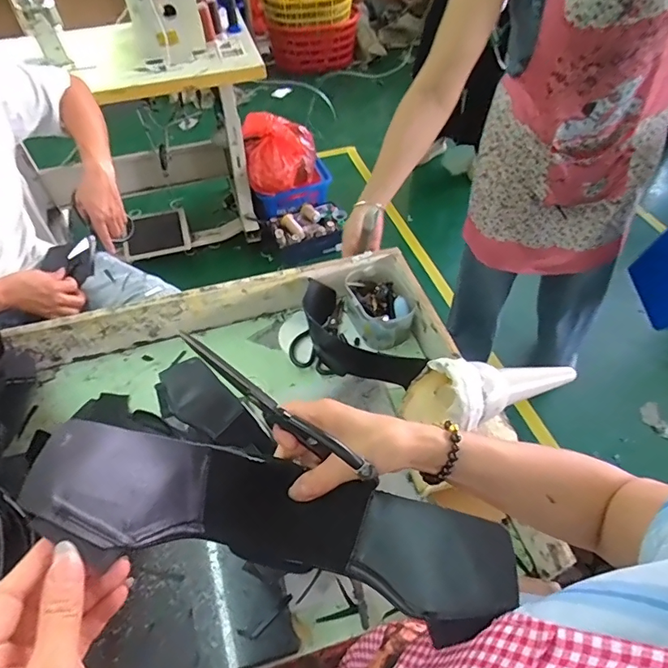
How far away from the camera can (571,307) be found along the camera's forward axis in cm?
141.9

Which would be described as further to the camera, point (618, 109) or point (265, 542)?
point (618, 109)

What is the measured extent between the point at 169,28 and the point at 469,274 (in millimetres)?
1143

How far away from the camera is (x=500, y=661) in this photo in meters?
0.252

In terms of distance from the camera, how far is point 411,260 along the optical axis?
1.996 meters

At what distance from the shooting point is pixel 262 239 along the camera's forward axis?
6.253ft

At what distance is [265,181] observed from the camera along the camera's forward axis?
1.782 meters

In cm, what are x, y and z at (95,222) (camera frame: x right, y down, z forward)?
(-52.3, -24.4, 104.4)

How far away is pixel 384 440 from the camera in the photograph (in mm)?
370

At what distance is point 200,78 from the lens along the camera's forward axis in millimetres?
1492

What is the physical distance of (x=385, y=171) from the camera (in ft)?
2.945

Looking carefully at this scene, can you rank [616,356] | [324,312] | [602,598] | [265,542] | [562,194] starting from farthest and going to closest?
[616,356] → [562,194] → [324,312] → [265,542] → [602,598]

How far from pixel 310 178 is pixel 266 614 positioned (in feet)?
5.354

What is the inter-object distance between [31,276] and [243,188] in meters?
1.023

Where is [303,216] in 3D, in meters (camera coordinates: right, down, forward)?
(-0.127, -0.484, 1.952)

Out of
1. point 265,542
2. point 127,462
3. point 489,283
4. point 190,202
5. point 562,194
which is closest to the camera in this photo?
point 127,462

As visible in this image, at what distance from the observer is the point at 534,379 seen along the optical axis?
560 millimetres

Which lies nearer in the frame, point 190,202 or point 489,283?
point 489,283

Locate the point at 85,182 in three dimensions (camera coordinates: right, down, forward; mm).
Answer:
(-527, -322, 1012)

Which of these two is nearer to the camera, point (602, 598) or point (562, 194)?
point (602, 598)

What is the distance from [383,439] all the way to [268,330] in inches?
19.01

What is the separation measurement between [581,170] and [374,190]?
0.418 metres

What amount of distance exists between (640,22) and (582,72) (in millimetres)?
94
